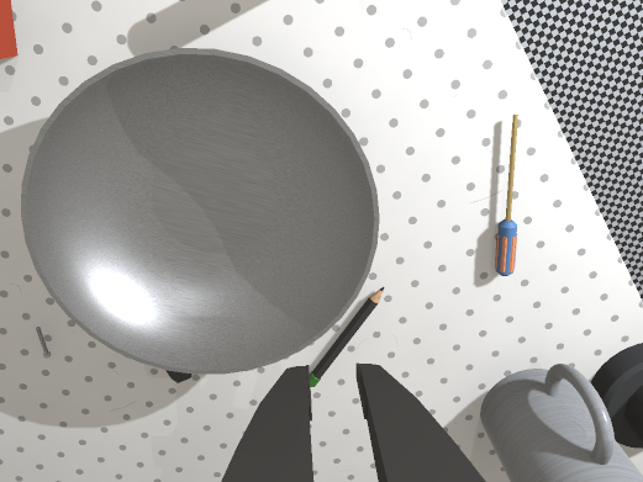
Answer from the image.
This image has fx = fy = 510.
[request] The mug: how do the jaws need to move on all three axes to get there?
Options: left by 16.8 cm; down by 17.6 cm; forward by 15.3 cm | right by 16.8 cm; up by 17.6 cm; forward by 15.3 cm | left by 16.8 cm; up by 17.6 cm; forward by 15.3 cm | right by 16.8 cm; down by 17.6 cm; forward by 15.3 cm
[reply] right by 16.8 cm; down by 17.6 cm; forward by 15.3 cm
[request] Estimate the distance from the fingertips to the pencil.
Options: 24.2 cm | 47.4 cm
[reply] 24.2 cm
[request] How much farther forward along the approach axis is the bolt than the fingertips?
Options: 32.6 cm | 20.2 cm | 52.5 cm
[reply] 20.2 cm
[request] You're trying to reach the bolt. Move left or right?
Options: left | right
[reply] left
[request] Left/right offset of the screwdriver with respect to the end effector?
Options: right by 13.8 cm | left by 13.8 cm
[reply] right by 13.8 cm
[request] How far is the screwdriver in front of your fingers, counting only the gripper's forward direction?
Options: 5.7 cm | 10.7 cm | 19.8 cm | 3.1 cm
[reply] 19.8 cm
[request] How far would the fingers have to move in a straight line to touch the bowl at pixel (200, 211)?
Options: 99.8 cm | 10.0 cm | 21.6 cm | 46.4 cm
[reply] 21.6 cm
